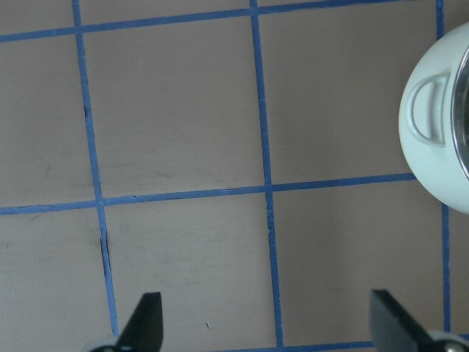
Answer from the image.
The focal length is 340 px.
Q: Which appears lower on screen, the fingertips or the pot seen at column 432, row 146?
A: the fingertips
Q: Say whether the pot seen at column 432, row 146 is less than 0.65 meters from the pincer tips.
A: yes
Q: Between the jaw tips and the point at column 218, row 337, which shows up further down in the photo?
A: the point at column 218, row 337
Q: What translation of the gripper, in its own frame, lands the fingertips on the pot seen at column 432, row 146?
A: 0.186 meters right, 0.069 meters up, 0.190 meters forward
